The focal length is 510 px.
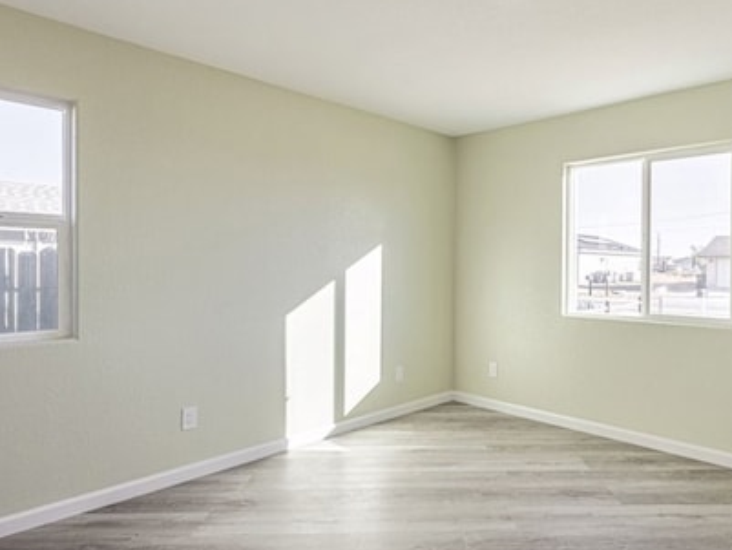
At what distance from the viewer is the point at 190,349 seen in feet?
10.8

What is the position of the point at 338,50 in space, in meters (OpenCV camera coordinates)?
(-0.14, -1.27, 2.92)

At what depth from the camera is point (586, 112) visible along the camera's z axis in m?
3.80

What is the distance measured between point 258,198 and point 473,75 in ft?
5.33

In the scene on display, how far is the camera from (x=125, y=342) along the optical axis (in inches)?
120

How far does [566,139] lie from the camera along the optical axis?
13.0ft

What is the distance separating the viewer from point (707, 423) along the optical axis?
317cm

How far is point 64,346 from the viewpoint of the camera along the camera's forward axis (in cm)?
284

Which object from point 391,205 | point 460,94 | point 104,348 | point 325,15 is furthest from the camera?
point 391,205

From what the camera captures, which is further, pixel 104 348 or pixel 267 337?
pixel 267 337

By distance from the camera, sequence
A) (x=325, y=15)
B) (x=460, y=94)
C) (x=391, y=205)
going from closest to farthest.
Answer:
(x=325, y=15)
(x=460, y=94)
(x=391, y=205)

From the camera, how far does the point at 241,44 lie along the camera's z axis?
116 inches

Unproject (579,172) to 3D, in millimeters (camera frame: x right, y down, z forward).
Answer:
(1766, -844, 4001)

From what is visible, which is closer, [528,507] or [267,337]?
[528,507]

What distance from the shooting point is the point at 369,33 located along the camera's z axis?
2.68 meters

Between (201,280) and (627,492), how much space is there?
111 inches

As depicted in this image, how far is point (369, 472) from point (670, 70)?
10.2 feet

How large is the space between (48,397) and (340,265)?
196cm

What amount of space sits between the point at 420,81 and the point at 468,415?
2.78 m

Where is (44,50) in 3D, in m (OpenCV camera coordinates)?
(-1.55, -1.11, 2.76)

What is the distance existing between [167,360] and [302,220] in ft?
4.19

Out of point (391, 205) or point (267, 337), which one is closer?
point (267, 337)

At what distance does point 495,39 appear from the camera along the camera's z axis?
2.64 m
